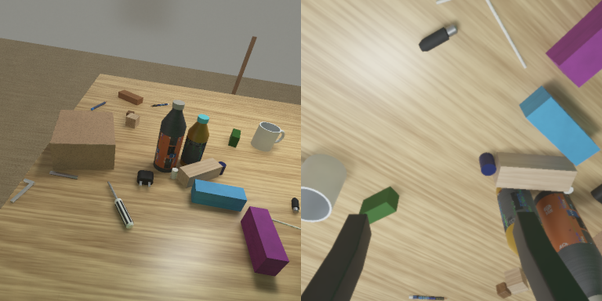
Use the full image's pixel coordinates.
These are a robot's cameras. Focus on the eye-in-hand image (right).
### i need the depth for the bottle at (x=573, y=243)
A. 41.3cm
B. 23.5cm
A

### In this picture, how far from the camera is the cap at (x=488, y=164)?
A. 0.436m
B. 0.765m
A

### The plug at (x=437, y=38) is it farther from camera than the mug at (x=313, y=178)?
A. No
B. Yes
A

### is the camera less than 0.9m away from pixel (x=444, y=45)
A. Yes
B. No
A

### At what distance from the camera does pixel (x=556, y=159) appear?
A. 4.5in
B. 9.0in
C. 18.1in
C

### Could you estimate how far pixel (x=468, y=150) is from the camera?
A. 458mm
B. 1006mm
A

